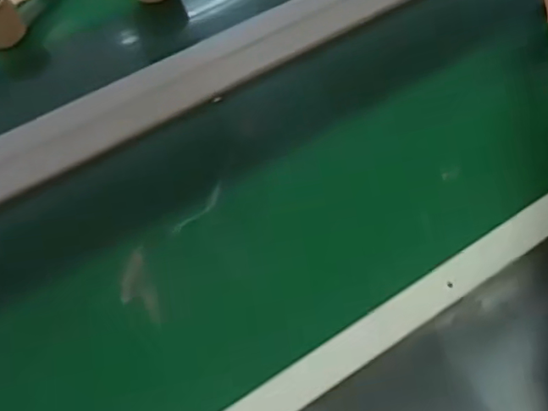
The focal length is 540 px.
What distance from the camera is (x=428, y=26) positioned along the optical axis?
0.642 m

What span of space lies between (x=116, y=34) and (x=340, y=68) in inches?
18.76

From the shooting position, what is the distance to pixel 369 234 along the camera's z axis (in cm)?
53.6

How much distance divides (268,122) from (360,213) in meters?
0.148

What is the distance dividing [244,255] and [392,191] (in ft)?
0.522

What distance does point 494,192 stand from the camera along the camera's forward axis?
0.519m

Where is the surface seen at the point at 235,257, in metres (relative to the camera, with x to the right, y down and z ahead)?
(-0.030, 0.045, 0.505)

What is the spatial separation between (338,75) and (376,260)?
21.2 cm

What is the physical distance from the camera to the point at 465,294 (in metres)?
0.461

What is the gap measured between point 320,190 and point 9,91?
1.917 feet

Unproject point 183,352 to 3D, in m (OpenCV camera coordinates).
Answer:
(-0.070, 0.122, 0.482)

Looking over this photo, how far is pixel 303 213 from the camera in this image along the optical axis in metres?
0.530

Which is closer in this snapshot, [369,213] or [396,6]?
[369,213]

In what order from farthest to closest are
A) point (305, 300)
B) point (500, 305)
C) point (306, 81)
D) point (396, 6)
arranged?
point (396, 6)
point (306, 81)
point (305, 300)
point (500, 305)

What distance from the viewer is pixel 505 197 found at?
0.517 m

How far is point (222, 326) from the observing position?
0.492 m

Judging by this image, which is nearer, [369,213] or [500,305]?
[500,305]

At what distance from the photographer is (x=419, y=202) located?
532 mm

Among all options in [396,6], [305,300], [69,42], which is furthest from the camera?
[69,42]

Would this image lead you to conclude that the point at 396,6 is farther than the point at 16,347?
Yes

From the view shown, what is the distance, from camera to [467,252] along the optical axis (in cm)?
48.0

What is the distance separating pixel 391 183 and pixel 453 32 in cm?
24.7

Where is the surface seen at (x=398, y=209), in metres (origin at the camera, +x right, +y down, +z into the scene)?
(0.129, 0.004, 0.534)
